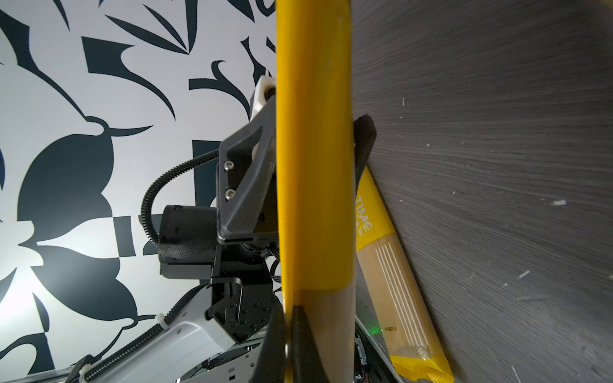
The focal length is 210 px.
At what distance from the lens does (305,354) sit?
66 millimetres

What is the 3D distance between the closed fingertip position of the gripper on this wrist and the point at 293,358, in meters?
0.03

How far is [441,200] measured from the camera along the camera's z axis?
234 mm

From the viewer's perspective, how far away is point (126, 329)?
0.56 meters

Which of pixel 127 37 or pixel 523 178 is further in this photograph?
pixel 127 37

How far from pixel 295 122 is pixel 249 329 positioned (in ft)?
0.77

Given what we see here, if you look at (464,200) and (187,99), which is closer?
(464,200)

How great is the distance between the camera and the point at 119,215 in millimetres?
483

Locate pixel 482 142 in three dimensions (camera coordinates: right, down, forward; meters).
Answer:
(0.171, -0.044, 0.194)

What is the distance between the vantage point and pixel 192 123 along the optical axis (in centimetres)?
48.6

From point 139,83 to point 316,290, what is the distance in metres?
0.54

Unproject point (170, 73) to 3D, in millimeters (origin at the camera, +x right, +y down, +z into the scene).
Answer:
(-256, -235, 448)

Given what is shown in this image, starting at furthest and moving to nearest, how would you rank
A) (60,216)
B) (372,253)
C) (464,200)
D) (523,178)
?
(60,216) > (372,253) > (464,200) > (523,178)

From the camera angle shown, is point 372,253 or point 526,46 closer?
point 526,46

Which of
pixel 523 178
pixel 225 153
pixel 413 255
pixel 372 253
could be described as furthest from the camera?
pixel 372 253

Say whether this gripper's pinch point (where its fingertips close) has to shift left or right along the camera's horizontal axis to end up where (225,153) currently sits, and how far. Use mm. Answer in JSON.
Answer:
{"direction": "left", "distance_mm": 45}

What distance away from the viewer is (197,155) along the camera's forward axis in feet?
1.66

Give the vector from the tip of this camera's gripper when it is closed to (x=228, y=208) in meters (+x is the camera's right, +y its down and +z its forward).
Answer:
(-0.040, -0.042, 0.042)

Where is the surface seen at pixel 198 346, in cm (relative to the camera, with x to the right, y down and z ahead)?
(-10.6, 16.0, 24.2)

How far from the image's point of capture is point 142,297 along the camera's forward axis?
54.8 cm

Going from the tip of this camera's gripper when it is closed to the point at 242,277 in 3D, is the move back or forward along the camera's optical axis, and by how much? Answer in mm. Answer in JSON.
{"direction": "forward", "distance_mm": 131}

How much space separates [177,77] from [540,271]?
0.59 meters

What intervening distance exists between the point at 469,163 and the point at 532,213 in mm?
59

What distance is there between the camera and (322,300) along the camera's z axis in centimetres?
8.6

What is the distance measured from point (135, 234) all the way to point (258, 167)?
532 millimetres

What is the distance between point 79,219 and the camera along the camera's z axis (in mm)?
460

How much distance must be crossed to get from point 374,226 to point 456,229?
103 mm
